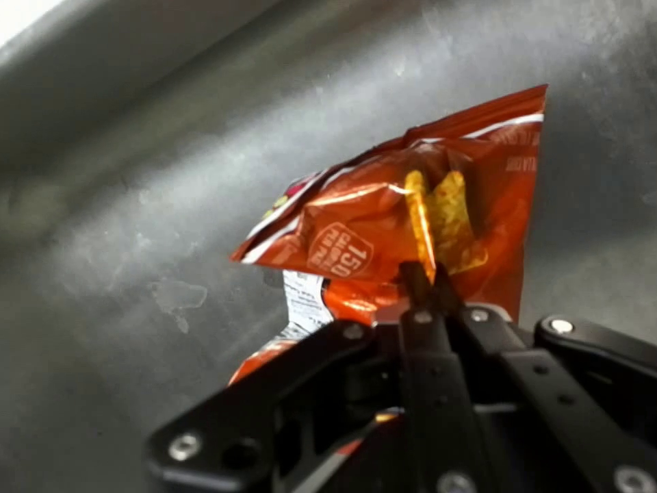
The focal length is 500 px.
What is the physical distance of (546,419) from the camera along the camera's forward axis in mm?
82

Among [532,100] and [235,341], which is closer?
[532,100]

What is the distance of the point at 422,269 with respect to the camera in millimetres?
154

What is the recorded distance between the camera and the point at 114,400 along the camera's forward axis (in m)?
0.302

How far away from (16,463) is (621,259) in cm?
30.9

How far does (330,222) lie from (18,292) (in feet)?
0.667

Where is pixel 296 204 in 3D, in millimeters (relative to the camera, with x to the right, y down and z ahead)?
(-10, -14, 165)

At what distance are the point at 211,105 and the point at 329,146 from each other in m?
0.064

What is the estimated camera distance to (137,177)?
27.7 centimetres

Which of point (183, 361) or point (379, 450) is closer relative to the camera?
point (379, 450)

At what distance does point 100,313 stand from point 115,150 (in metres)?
0.102

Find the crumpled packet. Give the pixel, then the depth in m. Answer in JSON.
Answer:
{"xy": [361, 205], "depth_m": 0.157}

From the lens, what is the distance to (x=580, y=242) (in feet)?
0.826

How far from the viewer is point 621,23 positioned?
214 mm

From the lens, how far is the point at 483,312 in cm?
12.7

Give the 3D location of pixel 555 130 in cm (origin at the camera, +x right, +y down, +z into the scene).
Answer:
(10.7, -5.5, 23.5)

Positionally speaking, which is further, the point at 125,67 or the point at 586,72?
the point at 586,72

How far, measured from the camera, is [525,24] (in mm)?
221
